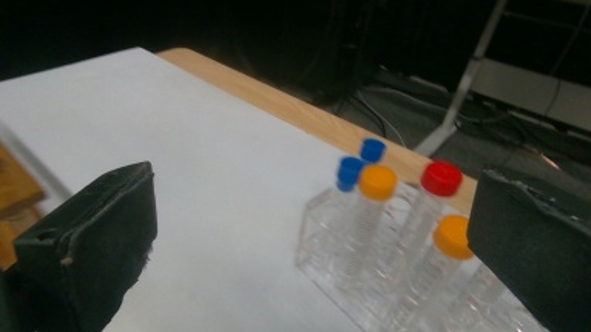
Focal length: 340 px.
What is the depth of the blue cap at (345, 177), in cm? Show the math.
Actual size ~ 2.4 cm
Opposite edges: (341, 190), (354, 155)
Size in the image = sqrt((354 - 341)**2 + (190 - 155)**2) = 37 px
Distance from the camera = focal length * actual size / size in the image = 340 * 2.4 / 37 = 22.1 cm
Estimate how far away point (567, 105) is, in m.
1.30
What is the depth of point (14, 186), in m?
0.21
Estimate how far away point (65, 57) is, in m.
1.14
